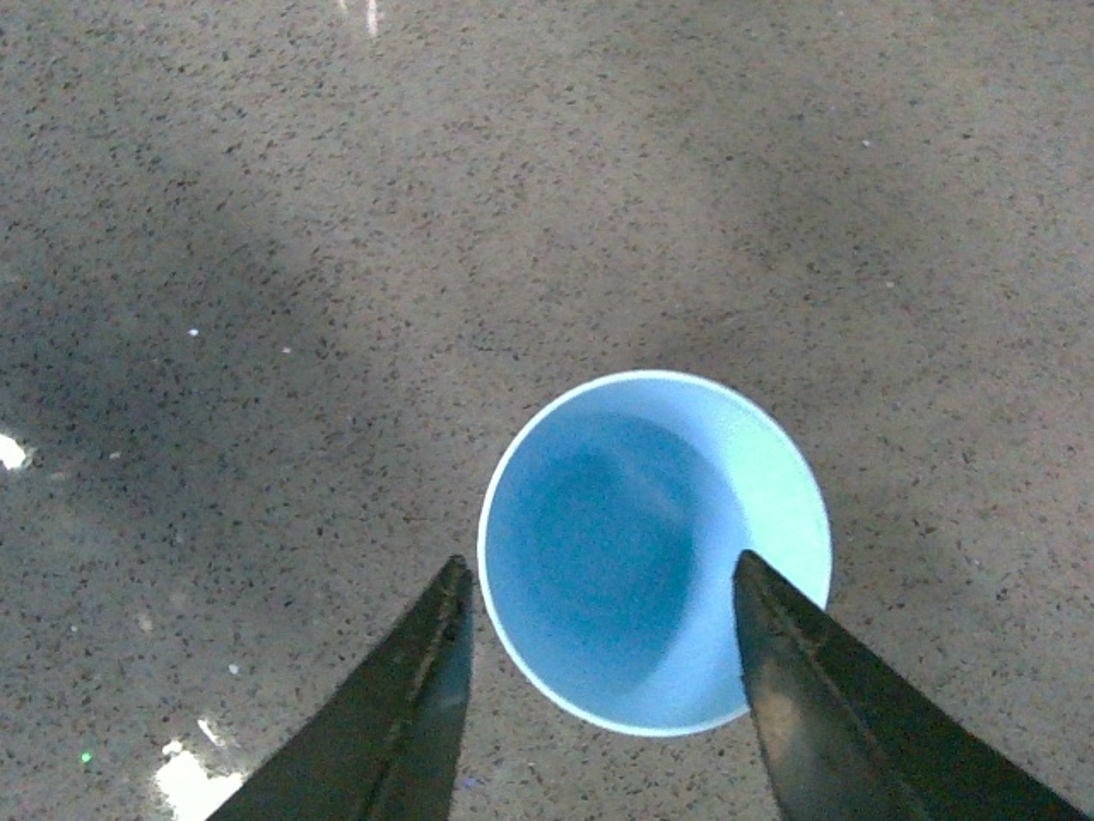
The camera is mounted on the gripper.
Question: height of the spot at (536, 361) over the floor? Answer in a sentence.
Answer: It's 0.0 centimetres up.

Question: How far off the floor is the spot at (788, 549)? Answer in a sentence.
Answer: Its height is 8.1 centimetres.

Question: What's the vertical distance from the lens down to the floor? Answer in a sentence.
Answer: It's 23.3 centimetres up.

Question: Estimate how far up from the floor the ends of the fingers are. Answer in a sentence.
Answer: I'd estimate 13.1 centimetres.

